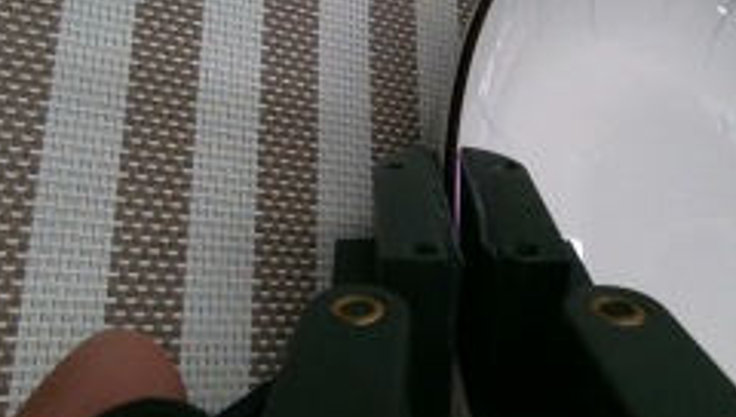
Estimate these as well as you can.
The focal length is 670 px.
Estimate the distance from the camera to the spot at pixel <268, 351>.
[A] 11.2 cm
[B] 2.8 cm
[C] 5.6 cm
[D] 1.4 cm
A
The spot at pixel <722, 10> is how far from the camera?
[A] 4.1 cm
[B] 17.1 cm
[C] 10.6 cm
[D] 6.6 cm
B
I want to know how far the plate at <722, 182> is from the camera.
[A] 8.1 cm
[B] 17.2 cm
B
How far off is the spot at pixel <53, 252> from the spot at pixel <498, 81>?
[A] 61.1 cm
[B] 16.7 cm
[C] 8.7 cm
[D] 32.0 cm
C
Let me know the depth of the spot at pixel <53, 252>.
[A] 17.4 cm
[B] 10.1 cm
B
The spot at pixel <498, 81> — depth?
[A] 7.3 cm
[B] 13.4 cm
B
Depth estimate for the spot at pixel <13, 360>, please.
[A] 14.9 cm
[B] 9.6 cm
B
